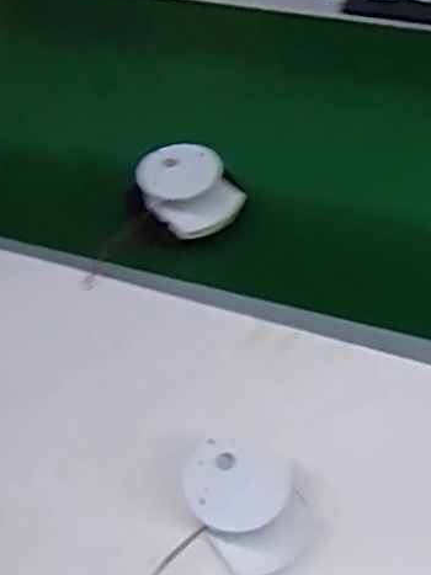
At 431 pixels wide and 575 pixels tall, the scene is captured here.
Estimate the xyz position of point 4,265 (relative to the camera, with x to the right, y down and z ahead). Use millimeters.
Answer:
(-170, -18, 625)

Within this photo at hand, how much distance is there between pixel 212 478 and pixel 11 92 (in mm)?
878

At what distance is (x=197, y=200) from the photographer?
2.031 ft

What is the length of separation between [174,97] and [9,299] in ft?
1.661

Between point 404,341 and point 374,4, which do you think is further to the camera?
point 374,4

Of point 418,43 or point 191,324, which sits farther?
point 418,43

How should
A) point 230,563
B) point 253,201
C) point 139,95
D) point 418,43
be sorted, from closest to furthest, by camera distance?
point 230,563 → point 253,201 → point 418,43 → point 139,95

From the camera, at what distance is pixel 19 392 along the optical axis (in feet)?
1.910

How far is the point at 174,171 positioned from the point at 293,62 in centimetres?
32.2

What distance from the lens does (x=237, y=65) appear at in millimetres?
943

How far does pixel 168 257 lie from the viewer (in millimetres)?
634

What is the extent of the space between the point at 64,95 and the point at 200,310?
23.41 inches

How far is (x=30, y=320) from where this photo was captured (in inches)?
23.52

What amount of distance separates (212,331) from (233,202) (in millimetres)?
115

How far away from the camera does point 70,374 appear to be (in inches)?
22.95

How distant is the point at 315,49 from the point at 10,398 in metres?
0.522

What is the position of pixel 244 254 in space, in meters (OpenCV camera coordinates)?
(0.024, -0.027, 0.628)

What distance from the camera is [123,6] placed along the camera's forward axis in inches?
37.04

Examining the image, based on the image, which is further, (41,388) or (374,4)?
(374,4)

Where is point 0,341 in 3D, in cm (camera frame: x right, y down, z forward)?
(-16.4, 4.1, 59.7)

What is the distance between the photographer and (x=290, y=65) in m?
0.884

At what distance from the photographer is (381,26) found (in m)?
0.832

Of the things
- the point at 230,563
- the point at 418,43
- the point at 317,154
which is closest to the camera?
the point at 230,563
